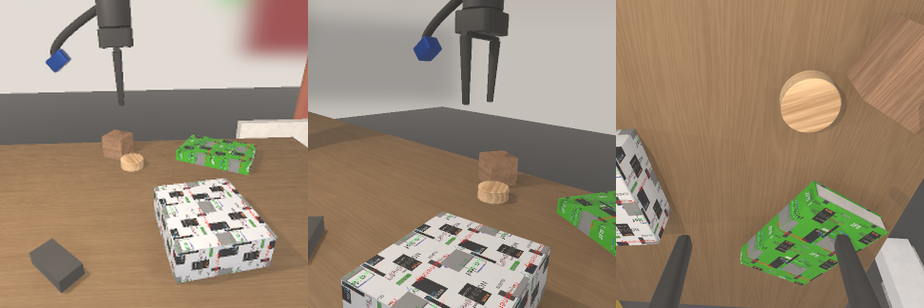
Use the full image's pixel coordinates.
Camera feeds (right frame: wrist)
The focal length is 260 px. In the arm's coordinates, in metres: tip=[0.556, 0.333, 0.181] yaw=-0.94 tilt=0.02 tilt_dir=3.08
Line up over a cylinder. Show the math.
Cylinder: at (809, 101)
Spot straight below the gripper: (763, 84)
Offset right in the picture ~ 0.041 m
Offset up in the picture ~ -0.008 m
Picture right, in the arm's axes = (cos(yaw), sin(yaw)) = (cos(-0.94), sin(-0.94)) = (0.590, -0.808)
Picture up, in the arm's axes = (-sin(yaw), cos(yaw)) = (0.808, 0.590)
Move = offset right * picture right + offset up * picture up = 0.041 * (0.590, -0.808) + (-0.008) * (0.808, 0.590) = (0.018, -0.038) m
New position = tip + move = (0.556, 0.333) + (0.018, -0.038) = (0.574, 0.295) m
Length of the move = sqrt(0.018**2 + (-0.038)**2) = 0.042 m
Lined up to begin with (within 0.02 m)? 0.042 >= 0.02, so no
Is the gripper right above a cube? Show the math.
Cube: at (907, 73)
Spot straight below the gripper: (763, 84)
Offset right in the picture ~ 0.098 m
Offset up in the picture ~ 0.030 m
Picture right, in the arm's axes = (cos(yaw), sin(yaw)) = (cos(-0.94), sin(-0.94)) = (0.590, -0.808)
Picture up, in the arm's axes = (-sin(yaw), cos(yaw)) = (0.808, 0.590)
Move = offset right * picture right + offset up * picture up = 0.098 * (0.590, -0.808) + 0.030 * (0.808, 0.590) = (0.082, -0.061) m
New position = tip + move = (0.556, 0.333) + (0.082, -0.061) = (0.638, 0.272) m
Length of the move = sqrt(0.082**2 + (-0.061)**2) = 0.102 m
Lined up (within 0.02 m)? 0.102 >= 0.02, so no
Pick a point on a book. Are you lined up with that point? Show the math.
Book: at (810, 234)
Spot straight below the gripper: (763, 84)
Offset right in the picture ~ 0.060 m
Offset up in the picture ~ -0.195 m
Picture right, in the arm's axes = (cos(yaw), sin(yaw)) = (cos(-0.94), sin(-0.94)) = (0.590, -0.808)
Picture up, in the arm's axes = (-sin(yaw), cos(yaw)) = (0.808, 0.590)
Move = offset right * picture right + offset up * picture up = 0.060 * (0.590, -0.808) + (-0.195) * (0.808, 0.590) = (-0.122, -0.164) m
New position = tip + move = (0.556, 0.333) + (-0.122, -0.164) = (0.434, 0.169) m
Length of the move = sqrt((-0.122)**2 + (-0.164)**2) = 0.204 m
Lined up (within 0.02 m)? 0.204 >= 0.02, so no
